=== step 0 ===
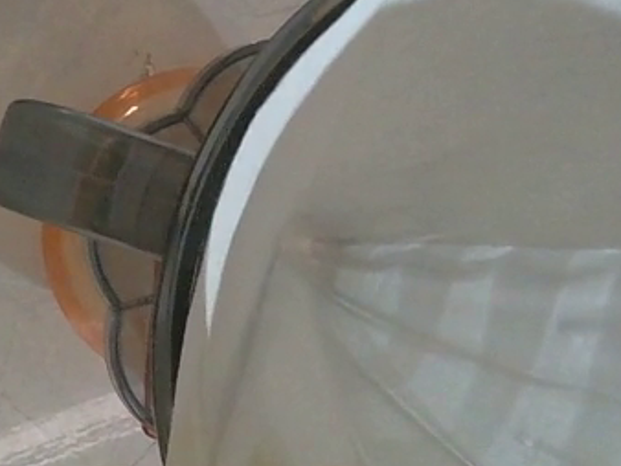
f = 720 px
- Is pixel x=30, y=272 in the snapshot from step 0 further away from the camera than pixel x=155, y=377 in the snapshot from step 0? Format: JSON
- {"estimate": true}
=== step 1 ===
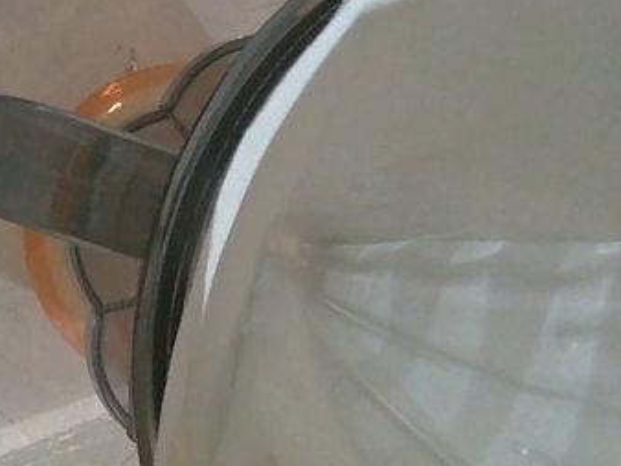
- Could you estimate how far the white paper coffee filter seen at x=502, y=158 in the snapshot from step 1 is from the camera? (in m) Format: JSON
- {"estimate_m": 0.125}
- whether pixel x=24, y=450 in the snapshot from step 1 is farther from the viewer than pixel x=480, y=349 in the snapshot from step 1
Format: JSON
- {"estimate": true}
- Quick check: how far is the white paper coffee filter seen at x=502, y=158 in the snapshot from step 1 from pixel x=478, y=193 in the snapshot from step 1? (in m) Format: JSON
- {"estimate_m": 0.011}
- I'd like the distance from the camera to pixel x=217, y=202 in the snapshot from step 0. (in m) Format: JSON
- {"estimate_m": 0.073}
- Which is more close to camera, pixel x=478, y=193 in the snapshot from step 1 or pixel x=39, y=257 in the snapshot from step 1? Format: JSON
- {"estimate": "pixel x=478, y=193 in the snapshot from step 1"}
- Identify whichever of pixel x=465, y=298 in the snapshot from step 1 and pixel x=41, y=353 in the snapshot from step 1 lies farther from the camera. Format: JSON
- {"estimate": "pixel x=41, y=353 in the snapshot from step 1"}
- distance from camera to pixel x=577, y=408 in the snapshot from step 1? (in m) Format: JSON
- {"estimate_m": 0.129}
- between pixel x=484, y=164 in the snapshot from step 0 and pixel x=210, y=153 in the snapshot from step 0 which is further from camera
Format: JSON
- {"estimate": "pixel x=484, y=164 in the snapshot from step 0"}
